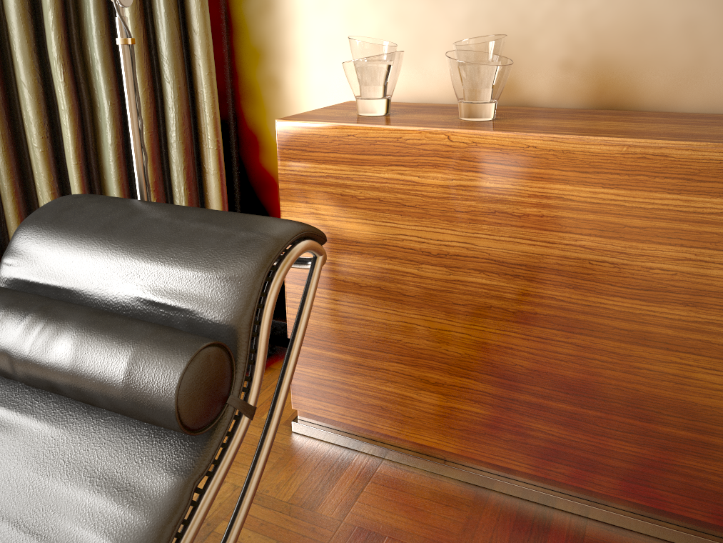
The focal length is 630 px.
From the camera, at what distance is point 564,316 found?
1.37m

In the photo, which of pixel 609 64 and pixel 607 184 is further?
pixel 609 64

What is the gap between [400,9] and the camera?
1722 millimetres

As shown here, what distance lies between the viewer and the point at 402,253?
1488 mm

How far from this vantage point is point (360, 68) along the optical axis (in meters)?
1.47

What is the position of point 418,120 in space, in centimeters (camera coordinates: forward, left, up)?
(145, -13, 35)

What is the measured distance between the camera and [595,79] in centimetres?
158

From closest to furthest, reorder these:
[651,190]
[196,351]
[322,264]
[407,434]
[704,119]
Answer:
[196,351], [322,264], [651,190], [704,119], [407,434]

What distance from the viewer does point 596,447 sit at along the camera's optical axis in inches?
57.0

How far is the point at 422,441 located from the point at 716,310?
30.2 inches

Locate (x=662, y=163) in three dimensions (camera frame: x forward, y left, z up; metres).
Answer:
(1.18, -0.57, 0.20)

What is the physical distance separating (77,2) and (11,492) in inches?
52.1

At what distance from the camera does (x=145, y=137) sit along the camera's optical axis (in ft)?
5.90

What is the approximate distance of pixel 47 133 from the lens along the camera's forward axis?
1.77 metres

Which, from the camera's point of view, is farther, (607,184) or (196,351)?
(607,184)

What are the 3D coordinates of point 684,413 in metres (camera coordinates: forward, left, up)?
(1.33, -0.67, -0.29)

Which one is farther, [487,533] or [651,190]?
[487,533]

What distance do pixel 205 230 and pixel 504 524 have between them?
999mm

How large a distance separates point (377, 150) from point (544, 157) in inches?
14.6

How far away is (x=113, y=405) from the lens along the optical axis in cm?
89

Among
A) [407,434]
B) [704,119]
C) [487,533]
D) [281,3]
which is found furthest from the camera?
[281,3]

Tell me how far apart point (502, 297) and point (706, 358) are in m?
0.42

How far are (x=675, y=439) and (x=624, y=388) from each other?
15 cm
